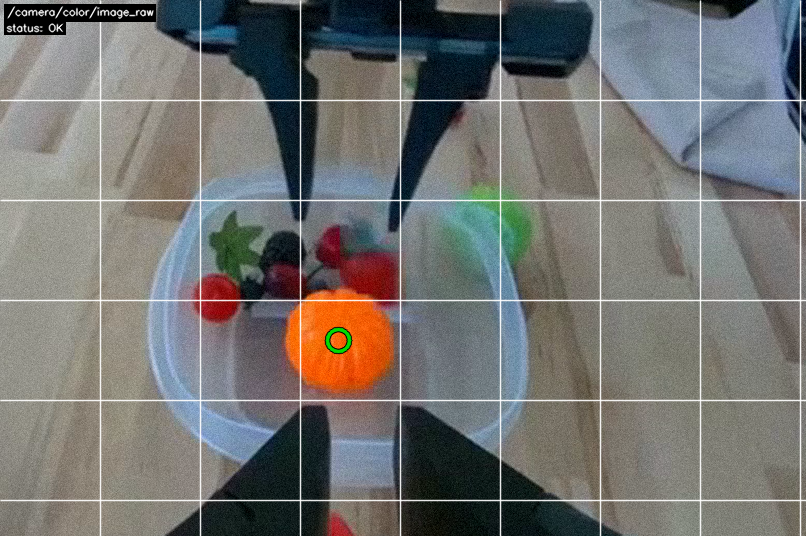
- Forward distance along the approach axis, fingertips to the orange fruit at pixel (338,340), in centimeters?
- 19.5 cm
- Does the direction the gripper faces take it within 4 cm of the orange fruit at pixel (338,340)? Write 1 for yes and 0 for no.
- 0
